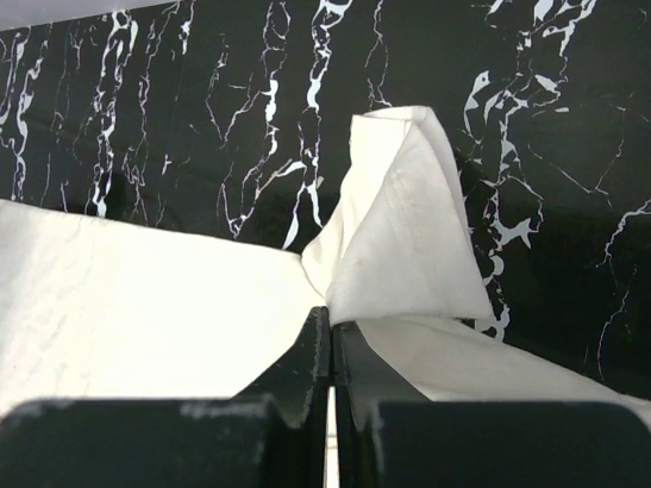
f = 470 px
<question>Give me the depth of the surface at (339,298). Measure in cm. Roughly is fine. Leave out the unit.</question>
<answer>15</answer>
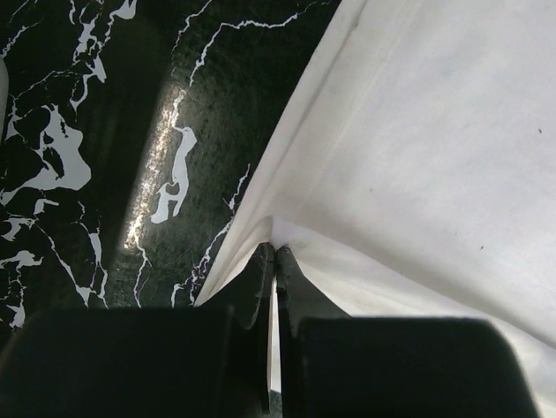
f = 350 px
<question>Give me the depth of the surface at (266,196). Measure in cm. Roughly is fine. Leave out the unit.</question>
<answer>17</answer>
